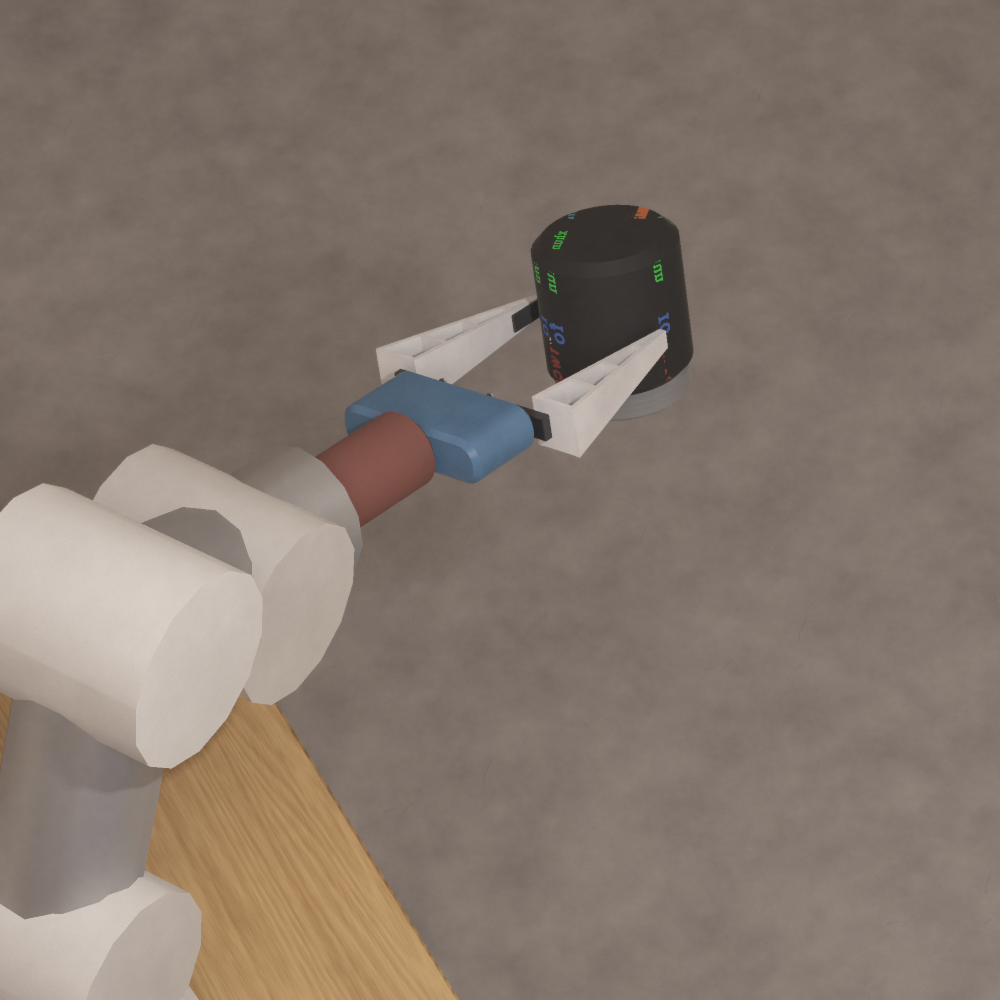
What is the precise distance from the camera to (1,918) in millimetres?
1844

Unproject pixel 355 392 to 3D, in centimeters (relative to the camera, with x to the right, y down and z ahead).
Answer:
(-12.5, -9.3, 342.6)

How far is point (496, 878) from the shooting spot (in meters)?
3.075

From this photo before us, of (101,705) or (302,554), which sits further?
(302,554)

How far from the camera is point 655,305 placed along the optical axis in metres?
2.129

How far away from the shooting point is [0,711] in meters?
2.145

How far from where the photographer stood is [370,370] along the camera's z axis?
3442mm

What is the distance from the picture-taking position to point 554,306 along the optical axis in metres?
2.137

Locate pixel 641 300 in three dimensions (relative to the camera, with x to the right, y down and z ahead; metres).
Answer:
(0.076, -0.107, 2.123)

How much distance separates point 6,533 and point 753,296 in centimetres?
174.9

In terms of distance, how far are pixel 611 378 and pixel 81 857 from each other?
425 mm

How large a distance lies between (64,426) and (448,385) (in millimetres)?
1375

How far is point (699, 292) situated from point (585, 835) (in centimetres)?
59.6

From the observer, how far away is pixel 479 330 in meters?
2.153

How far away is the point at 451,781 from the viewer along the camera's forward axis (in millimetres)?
3140

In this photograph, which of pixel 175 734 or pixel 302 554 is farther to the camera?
pixel 302 554

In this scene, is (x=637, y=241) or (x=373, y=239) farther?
(x=373, y=239)
